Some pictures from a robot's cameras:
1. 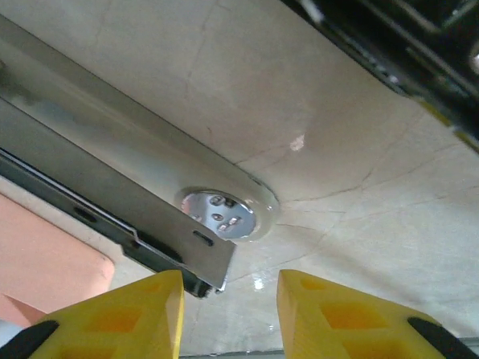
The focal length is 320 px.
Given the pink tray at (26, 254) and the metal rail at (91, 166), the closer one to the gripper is the metal rail.
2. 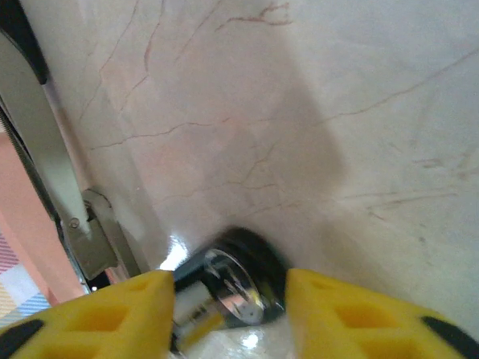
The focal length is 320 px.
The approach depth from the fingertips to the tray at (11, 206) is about 0.126 meters.
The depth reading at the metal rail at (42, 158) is 0.174 meters.
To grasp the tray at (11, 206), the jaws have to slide left.
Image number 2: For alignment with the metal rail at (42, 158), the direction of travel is left.
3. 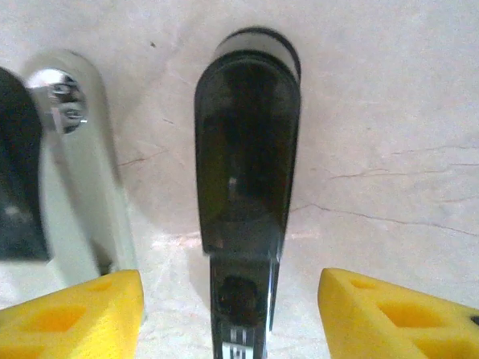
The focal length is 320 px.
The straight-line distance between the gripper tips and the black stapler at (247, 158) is 0.039 meters.
